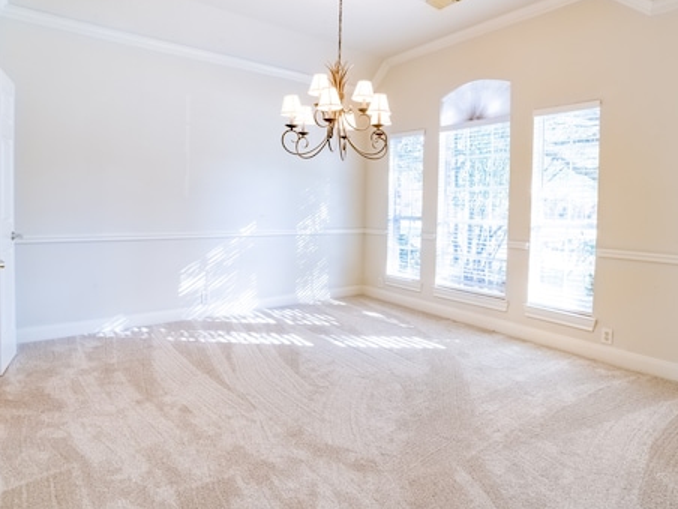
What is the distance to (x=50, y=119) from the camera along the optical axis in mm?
4050

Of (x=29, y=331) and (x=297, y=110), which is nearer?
(x=297, y=110)

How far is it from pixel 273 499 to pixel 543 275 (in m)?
3.35

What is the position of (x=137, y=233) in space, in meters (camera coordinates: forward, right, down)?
(4.62, -1.98, -0.21)

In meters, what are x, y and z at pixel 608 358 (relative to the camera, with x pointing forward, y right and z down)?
(3.96, 2.20, 0.84)

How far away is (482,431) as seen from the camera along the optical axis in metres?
2.69

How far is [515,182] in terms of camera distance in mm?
4545

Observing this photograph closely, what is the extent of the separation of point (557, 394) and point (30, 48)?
492cm

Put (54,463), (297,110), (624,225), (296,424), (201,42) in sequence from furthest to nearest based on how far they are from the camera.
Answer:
1. (201,42)
2. (624,225)
3. (297,110)
4. (296,424)
5. (54,463)

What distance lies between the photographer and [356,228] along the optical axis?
6.43 m

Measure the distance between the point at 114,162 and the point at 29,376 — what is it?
203cm

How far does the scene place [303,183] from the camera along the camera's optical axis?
5829 mm

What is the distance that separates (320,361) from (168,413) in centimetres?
132

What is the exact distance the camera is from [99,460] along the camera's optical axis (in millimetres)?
2300

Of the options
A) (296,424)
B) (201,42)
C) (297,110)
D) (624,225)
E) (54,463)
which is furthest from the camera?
(201,42)

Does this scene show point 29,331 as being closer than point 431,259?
Yes

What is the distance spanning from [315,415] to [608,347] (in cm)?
261

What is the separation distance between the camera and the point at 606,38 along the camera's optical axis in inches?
152

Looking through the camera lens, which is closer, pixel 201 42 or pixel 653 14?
pixel 653 14

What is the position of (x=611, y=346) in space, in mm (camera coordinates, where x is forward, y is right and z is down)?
(3954, 2224, 745)

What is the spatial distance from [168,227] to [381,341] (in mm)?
2416

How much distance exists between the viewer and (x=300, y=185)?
5801 millimetres

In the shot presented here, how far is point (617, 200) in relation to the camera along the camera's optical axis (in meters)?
3.85
